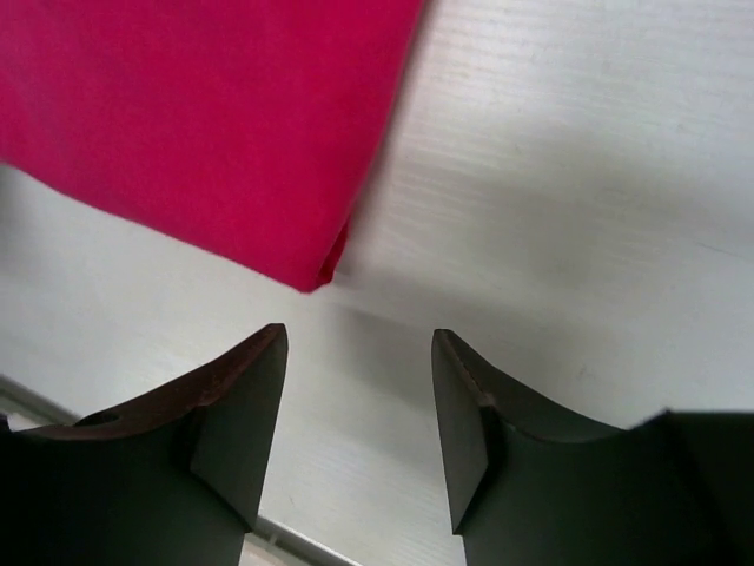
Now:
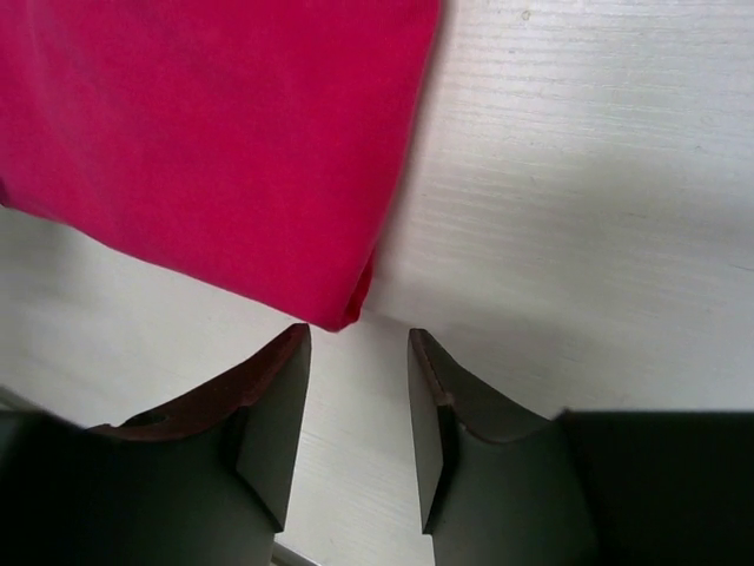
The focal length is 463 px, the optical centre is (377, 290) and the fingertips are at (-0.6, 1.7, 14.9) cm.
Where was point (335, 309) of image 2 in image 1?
[308, 269]
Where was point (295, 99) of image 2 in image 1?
[276, 43]
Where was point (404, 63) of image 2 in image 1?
[396, 14]
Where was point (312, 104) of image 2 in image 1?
[295, 53]
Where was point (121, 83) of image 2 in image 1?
[79, 10]
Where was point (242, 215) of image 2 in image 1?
[212, 167]
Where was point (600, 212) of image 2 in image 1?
[581, 186]
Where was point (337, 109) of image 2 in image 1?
[322, 60]
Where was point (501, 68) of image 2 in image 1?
[494, 29]
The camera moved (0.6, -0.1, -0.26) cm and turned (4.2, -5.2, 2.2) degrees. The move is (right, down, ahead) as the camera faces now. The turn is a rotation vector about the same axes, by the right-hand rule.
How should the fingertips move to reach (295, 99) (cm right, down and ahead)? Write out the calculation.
Match in image 1: (276, 43)
Lens distortion: small
Corrected for the turn = (276, 43) rotated by (-4.2, 5.2, -2.2) degrees = (314, 92)
Shift in x = 314 - 295 = 19 px
Pixels from centre = 314 - 377 = -63 px
Depth = (focal length * move right - pixels from centre * move ahead) / shift = (463 * 0.6 - (-63) * (-0.26)) / 19 = (277.8 - 16.38) / 19 = 261.42 / 19 = 13.8 cm
Right of the camera = (x - centre x) * depth / focal length = (295 - 377) * 13.8 / 463 = -2.4 cm
Down from the camera = (y - centre y) * depth / focal length = (99 - 290) * 13.8 / 463 = -5.7 cm
Offset = (right, down, depth) - fingertips = (-2.4, -5.7, 13.8) - (-0.6, 1.7, 14.9) = (-1.8, -7.4, -1.1) cm
Is that point where the fingertips would close? no
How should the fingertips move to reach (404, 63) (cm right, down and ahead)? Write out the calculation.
Match in image 1: (396, 14)
Lens distortion: small
Corrected for the turn = (396, 14) rotated by (-4.2, 5.2, -2.2) degrees = (427, 55)
Shift in x = 427 - 404 = 23 px
Pixels from centre = 427 - 377 = 50 px
Depth = (focal length * move right - pixels from centre * move ahead) / shift = (463 * 0.6 - 50 * (-0.26)) / 23 = (277.8 - (-13)) / 23 = 290.8 / 23 = 12.6 cm
Right of the camera = (x - centre x) * depth / focal length = (404 - 377) * 12.6 / 463 = 0.7 cm
Down from the camera = (y - centre y) * depth / focal length = (63 - 290) * 12.6 / 463 = -6.2 cm
Offset = (right, down, depth) - fingertips = (0.7, -6.2, 12.6) - (-0.6, 1.7, 14.9) = (1.3, -7.9, -2.3) cm
Is that point where the fingertips would close? no
